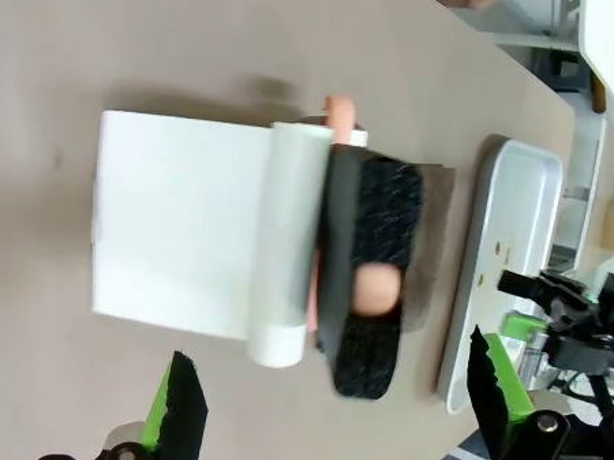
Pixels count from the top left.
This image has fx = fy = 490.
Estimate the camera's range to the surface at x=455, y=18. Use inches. 17.0
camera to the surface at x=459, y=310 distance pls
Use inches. 22.5
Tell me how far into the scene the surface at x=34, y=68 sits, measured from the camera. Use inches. 7.5
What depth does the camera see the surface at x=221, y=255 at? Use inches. 8.9
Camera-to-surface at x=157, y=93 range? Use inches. 9.5
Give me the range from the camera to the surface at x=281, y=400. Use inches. 14.7
